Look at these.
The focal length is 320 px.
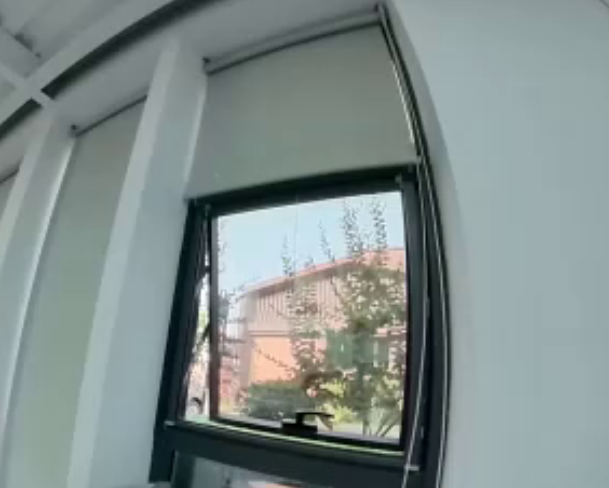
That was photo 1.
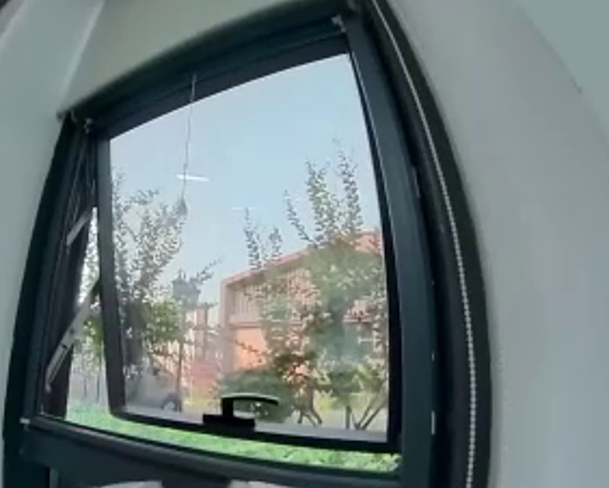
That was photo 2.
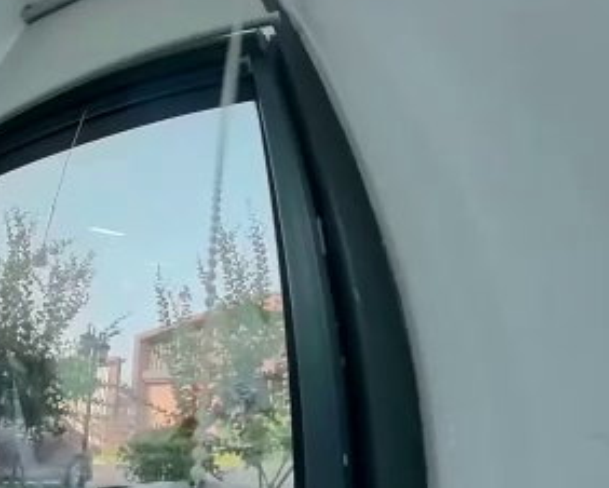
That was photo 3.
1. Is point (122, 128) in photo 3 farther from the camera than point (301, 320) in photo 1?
Nope
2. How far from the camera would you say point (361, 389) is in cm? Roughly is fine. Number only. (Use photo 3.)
24
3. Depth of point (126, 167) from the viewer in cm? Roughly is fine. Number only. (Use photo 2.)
77
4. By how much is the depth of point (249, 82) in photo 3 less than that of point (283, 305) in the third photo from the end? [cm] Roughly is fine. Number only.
52
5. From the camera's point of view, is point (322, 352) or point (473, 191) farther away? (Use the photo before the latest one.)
point (322, 352)
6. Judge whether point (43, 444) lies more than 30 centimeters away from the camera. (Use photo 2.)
Yep
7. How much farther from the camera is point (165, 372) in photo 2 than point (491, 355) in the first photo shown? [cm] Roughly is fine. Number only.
15
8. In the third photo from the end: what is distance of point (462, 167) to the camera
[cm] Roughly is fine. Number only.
64
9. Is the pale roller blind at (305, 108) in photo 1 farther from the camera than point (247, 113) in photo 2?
Yep
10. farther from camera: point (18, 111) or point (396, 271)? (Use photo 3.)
point (18, 111)
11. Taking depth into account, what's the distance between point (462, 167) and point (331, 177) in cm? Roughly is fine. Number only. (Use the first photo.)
43
